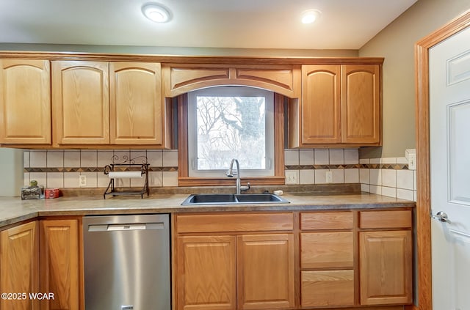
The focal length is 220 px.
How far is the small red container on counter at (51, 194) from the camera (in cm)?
204.3
